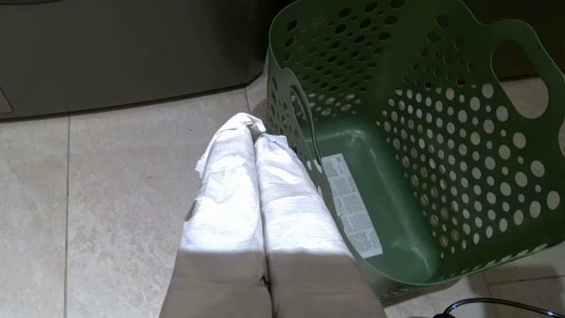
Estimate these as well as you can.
**Distance of point (13, 195) from the lens, in m? Round it. Reply in plain English.**
That's 0.78 m.

**Roughly how much farther back than point (10, 51) is point (205, 70), in m? Round it. Reply in plain English.**
by 0.16 m

**How far is point (204, 61) from where the picture was taken, in m? Round it. Reply in plain English.**
About 0.83 m from the camera.

